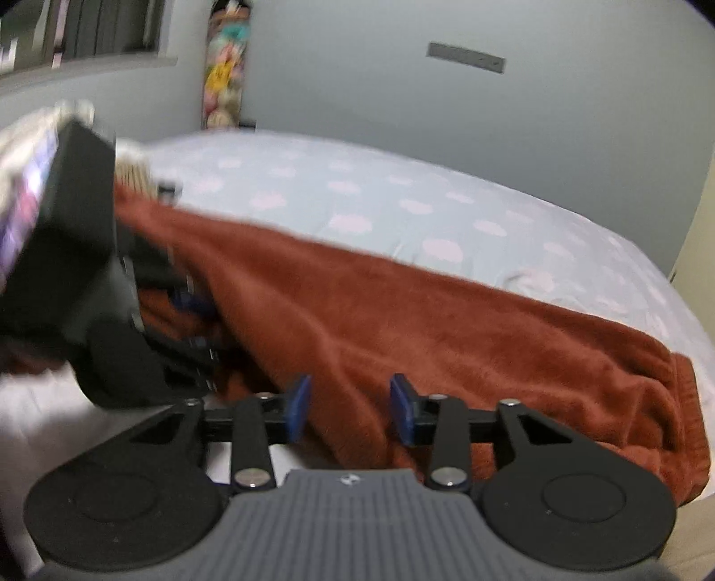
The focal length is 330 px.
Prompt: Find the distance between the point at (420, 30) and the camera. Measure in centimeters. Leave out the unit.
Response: 126.1

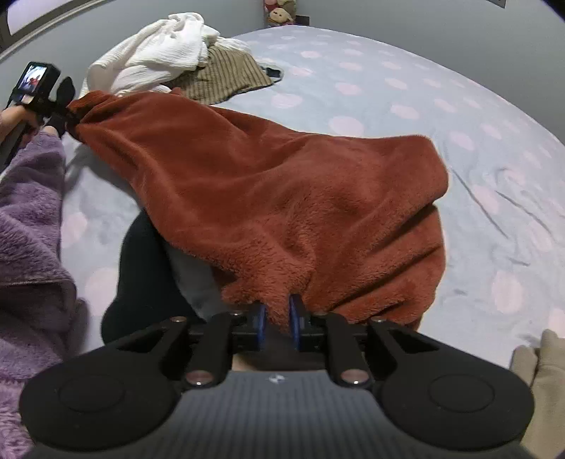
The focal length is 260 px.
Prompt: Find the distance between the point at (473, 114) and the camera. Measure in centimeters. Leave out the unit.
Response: 54.5

